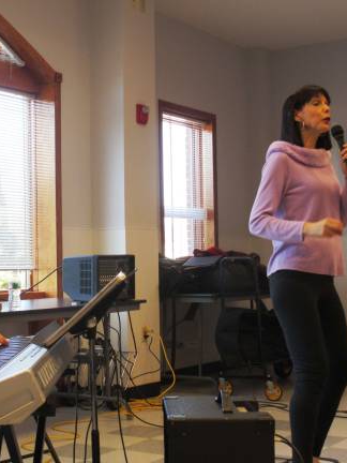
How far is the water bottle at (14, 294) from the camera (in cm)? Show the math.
Opposite edges: (14, 281), (14, 308)
Real size ≈ 15.2 cm
Size in the image = 308 − 281 = 27 px
Focal length ≈ 780 px
Distance from the camera = focal length × real size ÷ size in the image = 780 × 15.2 ÷ 27 = 439.1 cm
